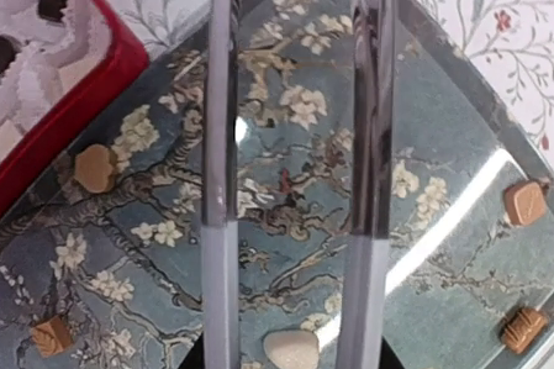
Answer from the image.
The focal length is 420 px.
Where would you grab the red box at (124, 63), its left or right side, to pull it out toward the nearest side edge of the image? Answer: Left.
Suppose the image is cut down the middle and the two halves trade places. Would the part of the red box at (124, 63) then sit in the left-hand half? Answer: No.
